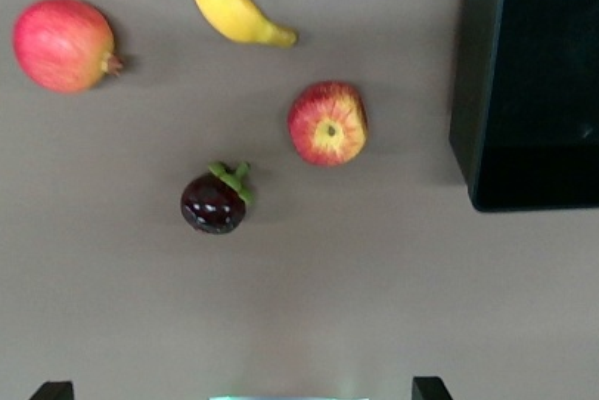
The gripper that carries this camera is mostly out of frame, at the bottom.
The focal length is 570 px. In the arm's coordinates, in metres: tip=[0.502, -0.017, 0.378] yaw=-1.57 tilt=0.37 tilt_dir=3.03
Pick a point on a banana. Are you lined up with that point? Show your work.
Banana: at (224, 3)
Spot straight below the gripper: (288, 54)
Offset right in the image ≈ -0.050 m
Offset up in the image ≈ 0.051 m
Image right, in the arm's axes = (cos(yaw), sin(yaw)) = (cos(-1.57), sin(-1.57)) = (0.001, -1.000)
Image up, in the arm's axes = (-sin(yaw), cos(yaw)) = (1.000, 0.001)
Move = offset right × image right + offset up × image up = -0.050 × (0.001, -1.000) + 0.051 × (1.000, 0.001) = (0.051, 0.050) m
Goal = tip + move = (0.502, -0.017) + (0.051, 0.050) = (0.553, 0.033) m
Distance to move = √(0.051² + 0.050²) = 0.071 m
Lined up (within 0.02 m)? 0.071 ≥ 0.02, so no
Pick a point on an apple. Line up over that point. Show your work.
Apple: at (326, 114)
Spot straight below the gripper: (288, 54)
Offset right in the image ≈ 0.032 m
Offset up in the image ≈ -0.035 m
Image right, in the arm's axes = (cos(yaw), sin(yaw)) = (cos(-1.57), sin(-1.57)) = (0.001, -1.000)
Image up, in the arm's axes = (-sin(yaw), cos(yaw)) = (1.000, 0.001)
Move = offset right × image right + offset up × image up = 0.032 × (0.001, -1.000) + (-0.035) × (1.000, 0.001) = (-0.035, -0.032) m
Goal = tip + move = (0.502, -0.017) + (-0.035, -0.032) = (0.467, -0.049) m
Distance to move = √((-0.035)² + (-0.032)²) = 0.047 m
Already lined up (within 0.02 m)? 0.047 ≥ 0.02, so no
